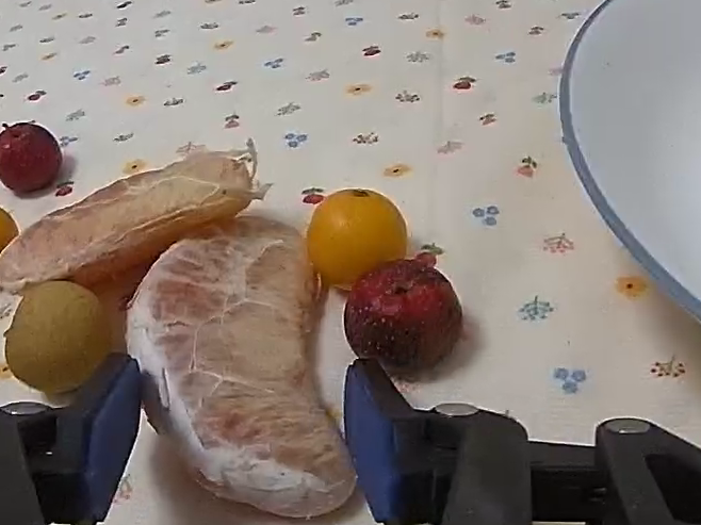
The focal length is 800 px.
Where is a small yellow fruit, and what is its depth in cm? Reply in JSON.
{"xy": [357, 228], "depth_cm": 19.0}
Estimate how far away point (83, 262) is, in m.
0.20
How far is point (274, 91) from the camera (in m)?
0.29
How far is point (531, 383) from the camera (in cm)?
16.5
